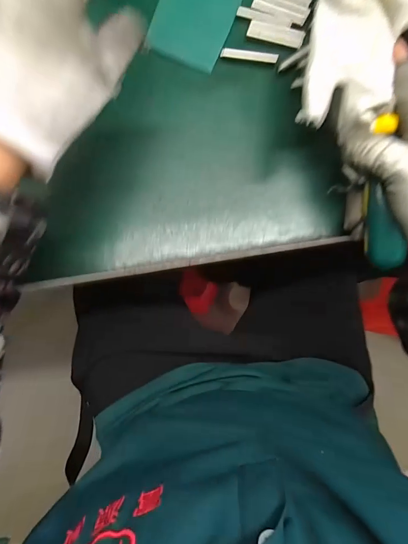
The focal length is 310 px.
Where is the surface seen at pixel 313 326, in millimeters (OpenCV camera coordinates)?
(145, 72, 412)

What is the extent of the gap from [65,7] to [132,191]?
0.130 m

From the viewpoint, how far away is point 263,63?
0.885 feet

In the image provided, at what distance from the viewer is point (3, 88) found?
0.442 feet

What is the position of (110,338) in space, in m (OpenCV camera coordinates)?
(-0.121, 0.085, 0.398)

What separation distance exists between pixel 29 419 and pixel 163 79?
0.431m

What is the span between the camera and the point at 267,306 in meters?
0.440

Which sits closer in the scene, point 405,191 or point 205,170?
point 405,191

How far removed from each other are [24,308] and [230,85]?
36.2cm

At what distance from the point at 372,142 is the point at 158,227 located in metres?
0.164

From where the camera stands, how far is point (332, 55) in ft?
0.655

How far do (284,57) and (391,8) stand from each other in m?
0.089

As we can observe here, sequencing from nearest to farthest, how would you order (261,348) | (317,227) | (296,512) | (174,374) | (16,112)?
(16,112), (296,512), (317,227), (174,374), (261,348)

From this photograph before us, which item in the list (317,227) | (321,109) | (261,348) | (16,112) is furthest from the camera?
(261,348)

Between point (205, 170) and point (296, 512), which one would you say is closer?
point (296, 512)

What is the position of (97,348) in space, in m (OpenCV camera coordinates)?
(-0.134, 0.096, 0.388)

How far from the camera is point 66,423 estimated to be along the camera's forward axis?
442mm

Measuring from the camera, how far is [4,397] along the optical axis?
38.3cm

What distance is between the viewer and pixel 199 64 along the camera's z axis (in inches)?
10.44

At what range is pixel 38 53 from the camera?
137 mm

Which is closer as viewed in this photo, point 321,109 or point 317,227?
point 321,109

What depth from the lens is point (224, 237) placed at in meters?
0.253

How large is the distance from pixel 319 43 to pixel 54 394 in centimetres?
49.2
